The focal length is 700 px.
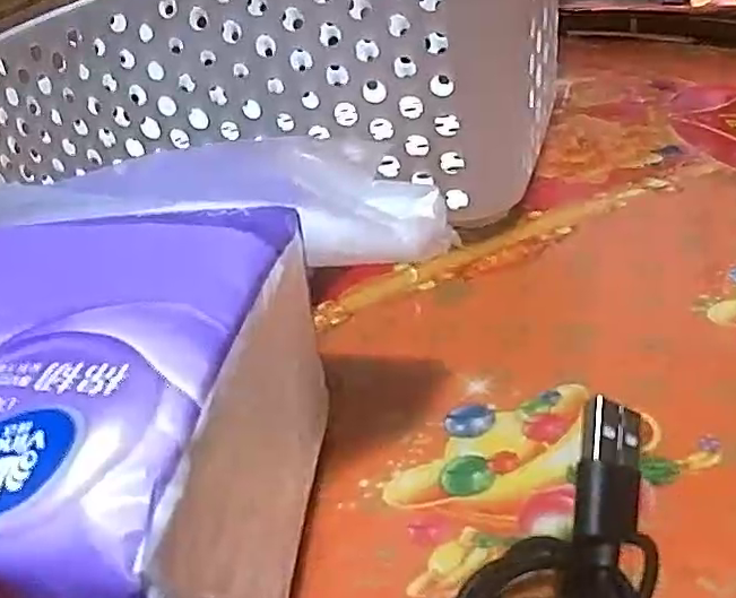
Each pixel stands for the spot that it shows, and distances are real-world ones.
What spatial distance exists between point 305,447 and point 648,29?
0.530 meters

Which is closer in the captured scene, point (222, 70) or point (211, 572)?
point (211, 572)

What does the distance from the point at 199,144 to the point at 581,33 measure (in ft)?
1.361

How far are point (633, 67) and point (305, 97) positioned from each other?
1.046 feet

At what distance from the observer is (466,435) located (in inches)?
7.07

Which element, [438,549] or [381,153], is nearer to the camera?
[438,549]

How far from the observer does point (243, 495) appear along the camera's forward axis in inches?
4.69

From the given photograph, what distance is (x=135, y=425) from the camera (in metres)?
0.095

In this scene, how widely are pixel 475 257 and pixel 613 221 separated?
60mm

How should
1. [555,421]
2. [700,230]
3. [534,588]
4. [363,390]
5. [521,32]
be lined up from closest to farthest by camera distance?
[534,588]
[555,421]
[363,390]
[521,32]
[700,230]

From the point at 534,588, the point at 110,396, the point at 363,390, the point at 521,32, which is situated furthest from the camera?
the point at 521,32

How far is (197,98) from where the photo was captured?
0.835 ft

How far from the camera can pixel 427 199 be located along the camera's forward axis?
162 mm

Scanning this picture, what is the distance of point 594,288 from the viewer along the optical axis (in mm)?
226

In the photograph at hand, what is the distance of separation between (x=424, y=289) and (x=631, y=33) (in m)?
0.429

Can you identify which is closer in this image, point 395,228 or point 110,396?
point 110,396

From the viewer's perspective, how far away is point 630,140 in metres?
0.339

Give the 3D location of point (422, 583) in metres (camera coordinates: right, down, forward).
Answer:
(0.011, 0.062, 0.143)

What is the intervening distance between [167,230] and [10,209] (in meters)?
0.066

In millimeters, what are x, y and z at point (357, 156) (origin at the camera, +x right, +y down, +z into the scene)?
(-5, -53, 255)

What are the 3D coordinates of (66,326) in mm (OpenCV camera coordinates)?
(-54, 2, 115)

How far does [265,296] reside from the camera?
13.0cm

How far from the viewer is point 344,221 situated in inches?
6.03
